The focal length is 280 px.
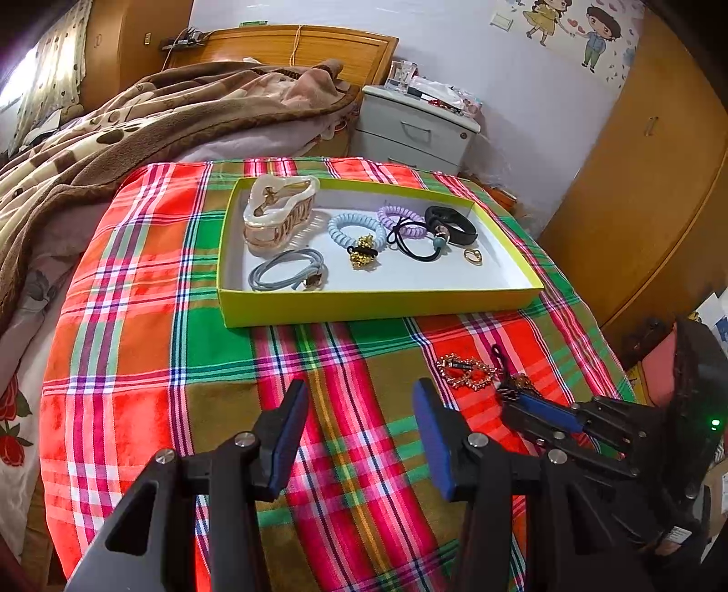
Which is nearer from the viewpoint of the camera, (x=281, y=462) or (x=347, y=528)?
(x=281, y=462)

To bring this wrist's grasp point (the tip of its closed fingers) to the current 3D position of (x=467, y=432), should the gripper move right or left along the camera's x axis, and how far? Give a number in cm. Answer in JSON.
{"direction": "right", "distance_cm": 3.6}

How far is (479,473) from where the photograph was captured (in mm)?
62

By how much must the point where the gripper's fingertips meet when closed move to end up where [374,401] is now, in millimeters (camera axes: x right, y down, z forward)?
(9, 18, 30)

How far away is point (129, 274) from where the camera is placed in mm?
164

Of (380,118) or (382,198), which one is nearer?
(382,198)

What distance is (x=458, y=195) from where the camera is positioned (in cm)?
38.2

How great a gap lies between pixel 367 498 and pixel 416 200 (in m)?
0.287

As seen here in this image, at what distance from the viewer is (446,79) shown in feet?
2.954

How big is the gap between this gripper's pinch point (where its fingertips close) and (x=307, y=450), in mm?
47

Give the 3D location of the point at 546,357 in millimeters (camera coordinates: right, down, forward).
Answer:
(177, 42, 222)

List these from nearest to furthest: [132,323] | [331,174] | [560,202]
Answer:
1. [132,323]
2. [331,174]
3. [560,202]

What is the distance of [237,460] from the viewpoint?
6.6 centimetres

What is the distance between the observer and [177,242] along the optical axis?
0.196 metres

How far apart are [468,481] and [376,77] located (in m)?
1.352

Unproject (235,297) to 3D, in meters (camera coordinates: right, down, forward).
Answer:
(-0.069, -0.009, 0.144)

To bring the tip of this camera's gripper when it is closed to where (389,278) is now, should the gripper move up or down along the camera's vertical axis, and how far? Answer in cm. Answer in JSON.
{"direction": "up", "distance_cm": 6.3}

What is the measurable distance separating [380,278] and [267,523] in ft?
0.615

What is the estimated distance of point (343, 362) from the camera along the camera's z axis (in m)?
0.170

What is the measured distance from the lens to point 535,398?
0.165 m

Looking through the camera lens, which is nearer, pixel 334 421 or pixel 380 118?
pixel 334 421

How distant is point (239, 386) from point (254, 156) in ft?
1.688

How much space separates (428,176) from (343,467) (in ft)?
1.366

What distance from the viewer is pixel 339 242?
0.766ft

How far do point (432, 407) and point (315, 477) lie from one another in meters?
0.076

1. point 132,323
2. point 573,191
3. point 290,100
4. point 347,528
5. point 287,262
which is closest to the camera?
point 347,528

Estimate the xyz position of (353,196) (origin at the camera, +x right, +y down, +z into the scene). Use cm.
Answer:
(-0.6, -12.1, 27.2)
